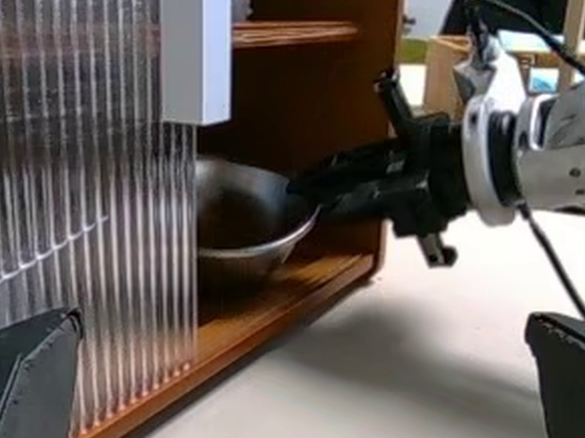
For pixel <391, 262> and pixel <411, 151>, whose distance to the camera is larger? Pixel <391, 262>
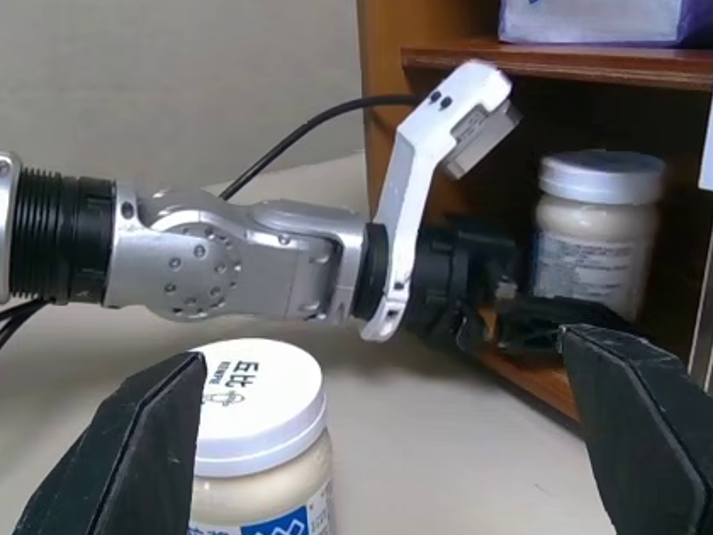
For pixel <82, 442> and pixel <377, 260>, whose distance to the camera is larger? Pixel <377, 260>
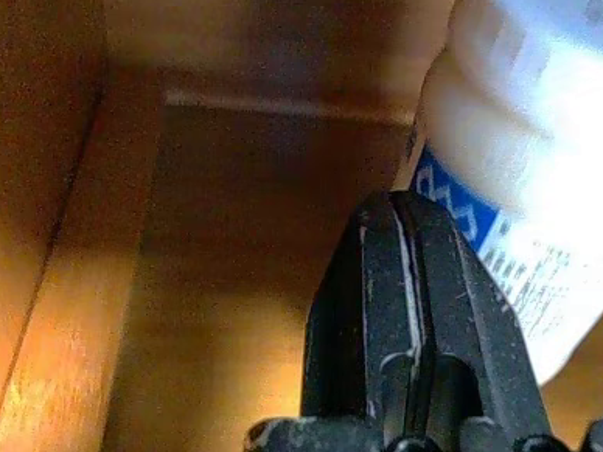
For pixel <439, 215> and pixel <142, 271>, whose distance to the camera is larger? Pixel <142, 271>
